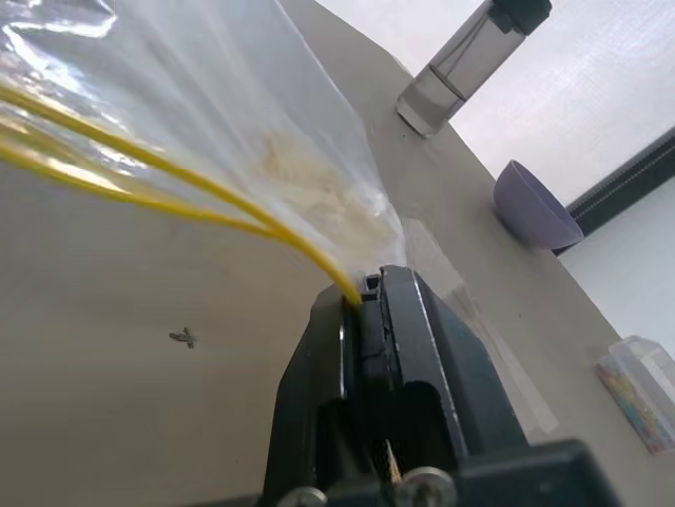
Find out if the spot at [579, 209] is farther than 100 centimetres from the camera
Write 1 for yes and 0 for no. 0
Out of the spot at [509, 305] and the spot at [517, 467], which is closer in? spot at [517, 467]
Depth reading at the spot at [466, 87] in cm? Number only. 51.9
